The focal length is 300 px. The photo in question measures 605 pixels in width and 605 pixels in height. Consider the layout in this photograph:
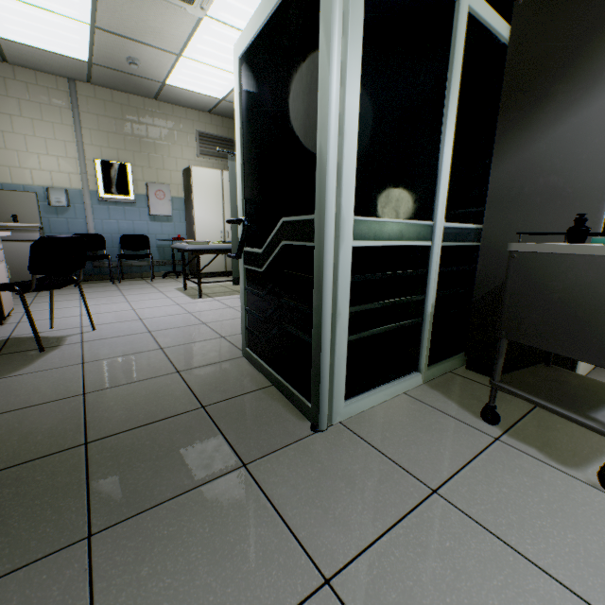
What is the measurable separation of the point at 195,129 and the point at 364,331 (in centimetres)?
639

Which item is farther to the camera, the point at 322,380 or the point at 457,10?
the point at 457,10

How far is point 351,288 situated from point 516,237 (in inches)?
43.8

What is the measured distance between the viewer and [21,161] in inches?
187

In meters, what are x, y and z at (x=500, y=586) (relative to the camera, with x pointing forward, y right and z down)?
(0.79, 0.52, 0.74)

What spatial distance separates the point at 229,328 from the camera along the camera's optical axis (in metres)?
2.90

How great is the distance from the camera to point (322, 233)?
1.21 metres

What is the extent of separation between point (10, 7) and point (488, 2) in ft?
15.9

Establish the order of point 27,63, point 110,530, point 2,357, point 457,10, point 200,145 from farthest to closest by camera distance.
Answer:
point 200,145 > point 27,63 > point 2,357 > point 457,10 > point 110,530

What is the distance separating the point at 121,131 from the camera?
5430 millimetres

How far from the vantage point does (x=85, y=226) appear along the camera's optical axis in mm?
5379

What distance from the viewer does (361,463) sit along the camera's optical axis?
3.95 ft

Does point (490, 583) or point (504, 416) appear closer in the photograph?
point (490, 583)

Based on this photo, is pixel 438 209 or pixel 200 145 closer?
pixel 438 209

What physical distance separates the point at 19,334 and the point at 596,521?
384cm

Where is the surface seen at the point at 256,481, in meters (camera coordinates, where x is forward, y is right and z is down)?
(1.11, -0.17, 0.66)

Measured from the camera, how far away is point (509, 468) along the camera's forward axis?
46.9 inches

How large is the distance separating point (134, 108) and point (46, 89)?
1.23 m

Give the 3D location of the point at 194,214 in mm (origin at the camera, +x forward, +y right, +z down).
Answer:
(5848, -2092, -1709)

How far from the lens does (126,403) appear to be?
1604 millimetres

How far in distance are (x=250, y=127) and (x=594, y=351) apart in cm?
192

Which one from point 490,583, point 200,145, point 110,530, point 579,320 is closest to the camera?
point 490,583

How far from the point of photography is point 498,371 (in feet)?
4.60
